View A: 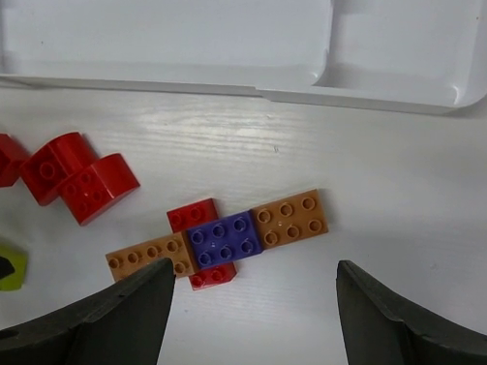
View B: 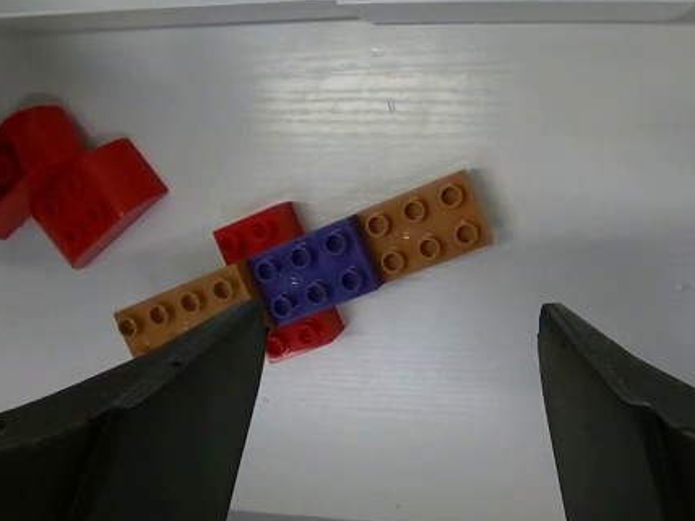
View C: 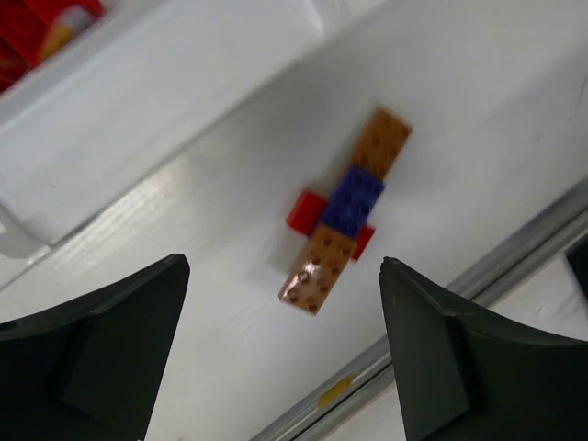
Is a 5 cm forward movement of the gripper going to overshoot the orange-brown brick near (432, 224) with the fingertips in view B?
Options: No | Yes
No
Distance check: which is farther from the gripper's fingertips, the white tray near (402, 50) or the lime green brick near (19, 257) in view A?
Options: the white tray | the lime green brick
the lime green brick
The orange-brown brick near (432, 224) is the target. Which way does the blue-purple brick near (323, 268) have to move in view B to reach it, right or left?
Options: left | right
right
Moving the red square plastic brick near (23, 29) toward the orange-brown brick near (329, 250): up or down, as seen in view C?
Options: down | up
down
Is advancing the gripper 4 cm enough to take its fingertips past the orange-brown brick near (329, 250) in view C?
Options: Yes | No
No
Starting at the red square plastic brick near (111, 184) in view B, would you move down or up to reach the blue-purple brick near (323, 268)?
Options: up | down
down
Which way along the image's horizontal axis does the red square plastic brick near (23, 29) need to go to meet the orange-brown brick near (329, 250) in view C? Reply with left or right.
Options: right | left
right
